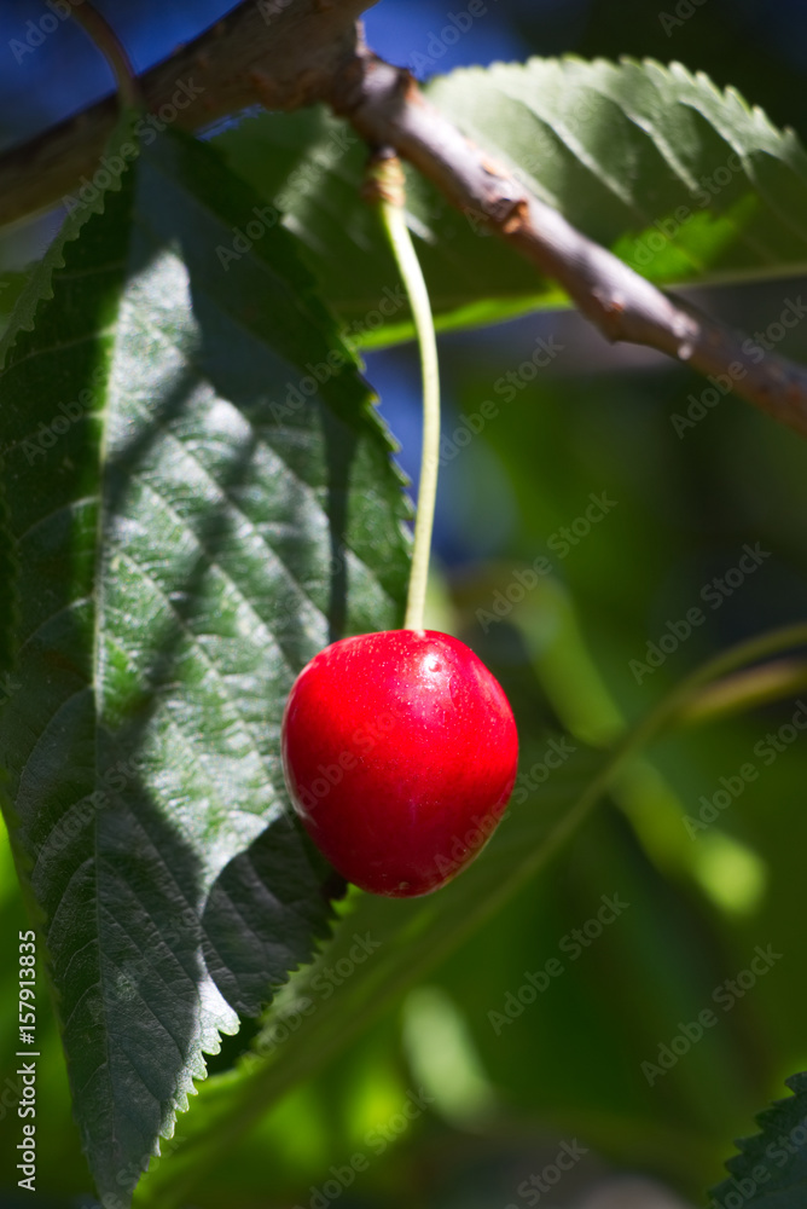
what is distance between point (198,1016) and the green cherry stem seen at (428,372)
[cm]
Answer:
Around 5.7 centimetres.
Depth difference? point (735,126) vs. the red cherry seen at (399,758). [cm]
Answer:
Around 3.4 centimetres.
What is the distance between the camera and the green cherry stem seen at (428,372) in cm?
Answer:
Around 15.8 centimetres.
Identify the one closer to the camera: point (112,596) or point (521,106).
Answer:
Point (112,596).
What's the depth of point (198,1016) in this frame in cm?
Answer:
Around 14.4 centimetres.
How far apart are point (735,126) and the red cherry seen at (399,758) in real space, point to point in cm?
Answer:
Around 7.6 centimetres.
